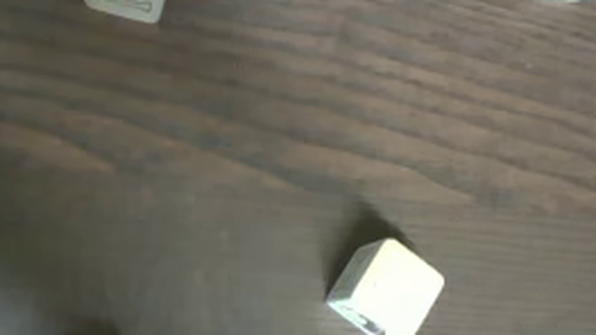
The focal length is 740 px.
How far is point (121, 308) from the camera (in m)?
0.284
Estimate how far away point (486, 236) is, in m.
0.339
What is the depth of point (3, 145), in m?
0.277
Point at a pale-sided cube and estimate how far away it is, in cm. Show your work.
Position in the image: (386, 288)
Edge pixels: (347, 264), (425, 316)
Size in pixels = sqrt((425 - 347)^2 + (316 - 264)^2) = 94 px
True size ≈ 3.7 cm
Depth = focal length * true size / size in pixels = 740 * 3.7 / 94 = 29.1 cm
